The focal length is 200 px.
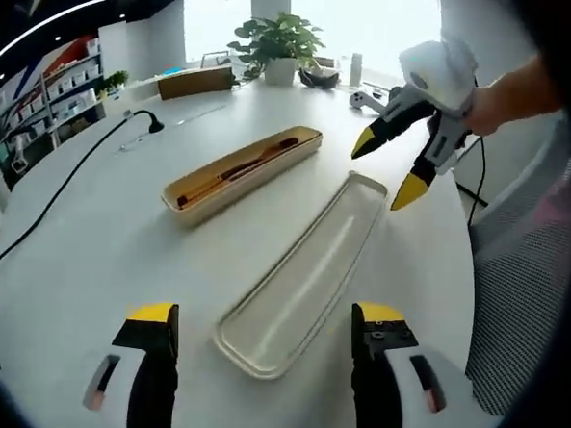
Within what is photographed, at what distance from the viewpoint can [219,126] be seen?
1.176 feet

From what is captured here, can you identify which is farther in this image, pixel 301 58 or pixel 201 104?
pixel 301 58

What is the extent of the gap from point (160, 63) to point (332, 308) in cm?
525.1

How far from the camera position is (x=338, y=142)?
331 millimetres

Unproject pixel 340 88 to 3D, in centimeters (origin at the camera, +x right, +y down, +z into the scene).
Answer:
(27.9, -61.6, 83.8)

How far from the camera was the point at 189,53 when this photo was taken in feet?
9.12

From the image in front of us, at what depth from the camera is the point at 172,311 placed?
8.7cm

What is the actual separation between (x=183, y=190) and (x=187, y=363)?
0.16m

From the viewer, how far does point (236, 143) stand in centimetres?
30.3

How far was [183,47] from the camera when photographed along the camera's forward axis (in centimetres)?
272.4

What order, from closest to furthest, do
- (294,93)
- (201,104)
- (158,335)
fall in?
(158,335), (201,104), (294,93)

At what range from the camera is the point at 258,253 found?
165mm

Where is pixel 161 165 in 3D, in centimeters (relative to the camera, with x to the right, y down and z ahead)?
(-18.1, -7.1, 25.3)

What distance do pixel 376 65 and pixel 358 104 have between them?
6.296 feet

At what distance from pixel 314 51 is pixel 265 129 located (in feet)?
2.23

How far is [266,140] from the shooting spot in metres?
0.27

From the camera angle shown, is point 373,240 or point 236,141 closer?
point 373,240

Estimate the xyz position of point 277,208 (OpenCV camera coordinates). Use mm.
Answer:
(-8, -6, 205)

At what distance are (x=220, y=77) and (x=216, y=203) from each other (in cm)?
69.1

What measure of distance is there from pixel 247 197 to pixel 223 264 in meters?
0.08

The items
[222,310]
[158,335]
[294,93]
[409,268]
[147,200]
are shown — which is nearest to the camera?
[158,335]

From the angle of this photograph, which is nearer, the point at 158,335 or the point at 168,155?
the point at 158,335

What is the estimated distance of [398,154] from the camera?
0.33m
